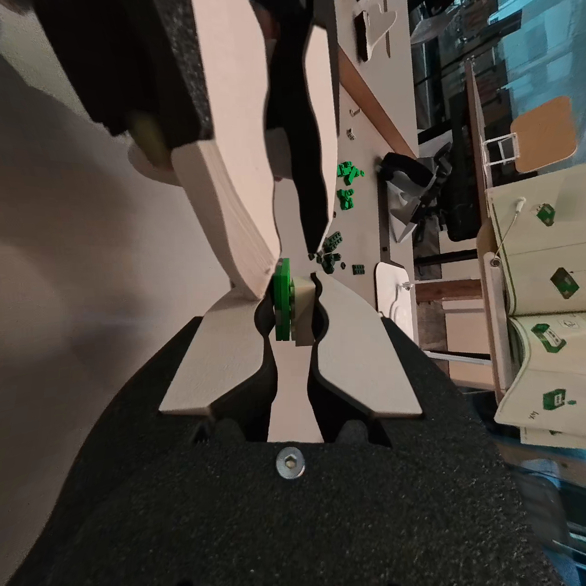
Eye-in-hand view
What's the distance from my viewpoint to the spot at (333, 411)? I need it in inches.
2.8 inches
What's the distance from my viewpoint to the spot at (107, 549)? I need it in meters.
0.039 meters
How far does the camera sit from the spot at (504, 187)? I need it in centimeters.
35.5 centimeters
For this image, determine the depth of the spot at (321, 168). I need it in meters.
0.112 meters
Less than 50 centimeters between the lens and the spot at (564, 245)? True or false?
true
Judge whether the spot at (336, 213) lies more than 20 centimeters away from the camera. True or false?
true
